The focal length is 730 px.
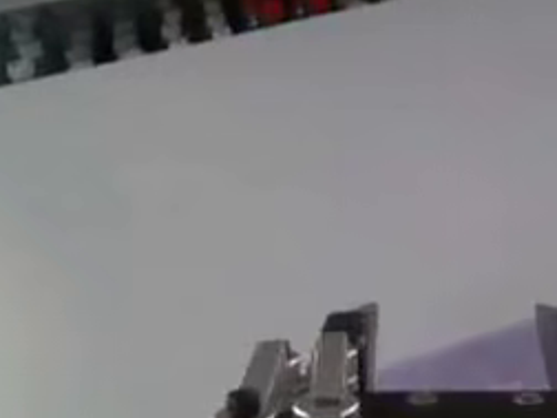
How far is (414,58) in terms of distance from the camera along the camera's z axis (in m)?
0.523

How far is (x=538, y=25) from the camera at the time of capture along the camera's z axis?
0.532 meters

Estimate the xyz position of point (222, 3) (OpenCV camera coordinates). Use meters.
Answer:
(-0.093, -0.353, 1.266)

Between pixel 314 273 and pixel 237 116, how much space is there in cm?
16.9

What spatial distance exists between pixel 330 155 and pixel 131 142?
0.136 m

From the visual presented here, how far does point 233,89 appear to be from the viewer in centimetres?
53.3

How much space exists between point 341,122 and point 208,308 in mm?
167

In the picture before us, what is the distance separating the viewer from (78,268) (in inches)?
16.00

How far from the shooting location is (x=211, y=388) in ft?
1.066

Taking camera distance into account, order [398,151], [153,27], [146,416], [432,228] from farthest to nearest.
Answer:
[153,27], [398,151], [432,228], [146,416]

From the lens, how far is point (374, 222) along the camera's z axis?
1.279 ft

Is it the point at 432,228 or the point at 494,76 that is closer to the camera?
the point at 432,228

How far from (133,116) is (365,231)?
0.215 metres

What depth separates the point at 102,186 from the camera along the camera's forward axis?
46.5 centimetres

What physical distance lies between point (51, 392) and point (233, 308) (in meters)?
0.083

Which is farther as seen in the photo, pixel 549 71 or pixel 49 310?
pixel 549 71

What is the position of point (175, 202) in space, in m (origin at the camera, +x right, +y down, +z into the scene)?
(-0.057, -0.005, 0.439)

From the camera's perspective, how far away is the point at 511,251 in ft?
1.153

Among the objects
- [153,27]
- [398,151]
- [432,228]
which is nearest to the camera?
[432,228]

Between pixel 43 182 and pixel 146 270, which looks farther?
pixel 43 182

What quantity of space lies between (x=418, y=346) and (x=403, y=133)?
0.554ft

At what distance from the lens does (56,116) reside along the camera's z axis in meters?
0.543

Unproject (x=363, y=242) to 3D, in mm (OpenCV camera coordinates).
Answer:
(45, 17, 379)
